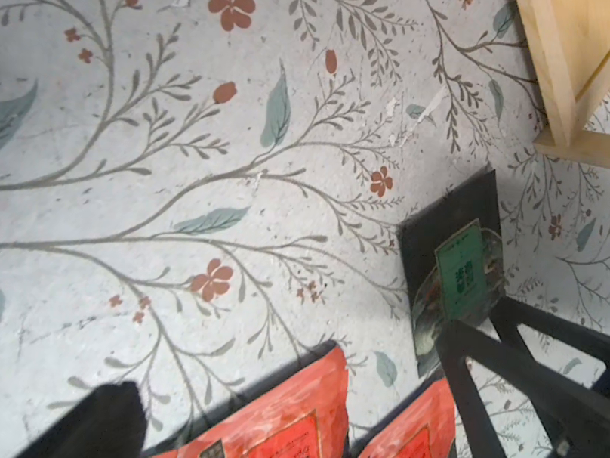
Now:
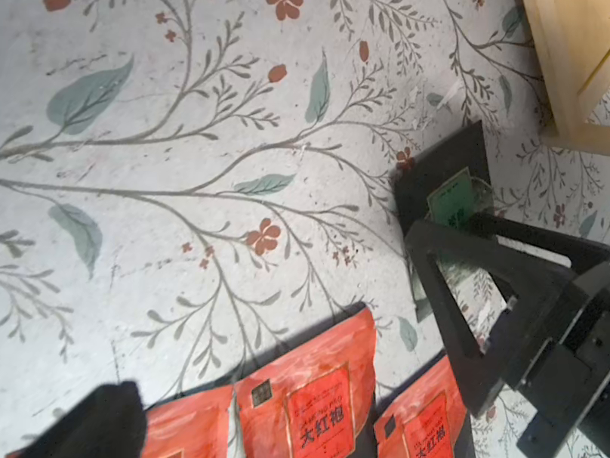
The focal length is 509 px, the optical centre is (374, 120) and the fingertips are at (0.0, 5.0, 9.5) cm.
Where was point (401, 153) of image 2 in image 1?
[376, 173]
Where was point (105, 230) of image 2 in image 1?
[8, 291]
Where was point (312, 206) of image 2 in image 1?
[271, 241]
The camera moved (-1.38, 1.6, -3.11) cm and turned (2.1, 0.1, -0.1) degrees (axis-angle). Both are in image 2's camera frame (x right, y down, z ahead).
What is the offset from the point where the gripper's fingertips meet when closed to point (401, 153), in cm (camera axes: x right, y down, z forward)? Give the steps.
In image 1: (376, 173)
Lens distortion: small
Without the rotation = (376, 173) rotated by (-2.1, -0.1, 0.1) degrees = (375, 192)
Shift in y = 192 - 153 = 39 px
Pixels from centre = 192 - 120 = 72 px
Depth = (focal length · move down - pixels from centre · move ahead) / shift = (509 · 1.6 - 72 · (-3.11)) / 39 = (814.4 - (-223.92)) / 39 = 1038.32 / 39 = 26.6 cm
Right of the camera = (x - centre x) · depth / focal length = (401 - 374) · 26.6 / 509 = 1.4 cm
Down from the camera = (y - centre y) · depth / focal length = (153 - 120) · 26.6 / 509 = 1.7 cm
Offset = (right, down, depth) - fingertips = (1.4, 1.7, 26.6) - (0.0, 5.0, 9.5) = (1.4, -3.3, 17.1) cm
Would the fingertips close on that exact spot? no
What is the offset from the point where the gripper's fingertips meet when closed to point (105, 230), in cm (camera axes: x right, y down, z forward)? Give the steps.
In image 1: (8, 291)
Lens distortion: small
Without the rotation = (8, 291) rotated by (-2.1, -0.1, 0.1) degrees = (2, 312)
Shift in x = 2 - 105 = -103 px
Pixels from centre = 2 - 374 = -372 px
Depth = (focal length · move right - pixels from centre · move ahead) / shift = (509 · (-1.38) - (-372) · (-3.11)) / (-103) = (-702.42 - 1156.92) / (-103) = -1859.34 / (-103) = 18.1 cm
Right of the camera ≈ -9.6 cm
Down from the camera ≈ 3.7 cm
Offset = (right, down, depth) - fingertips = (-9.6, 3.7, 18.1) - (0.0, 5.0, 9.5) = (-9.6, -1.3, 8.6) cm
Would the fingertips close on that exact spot? no
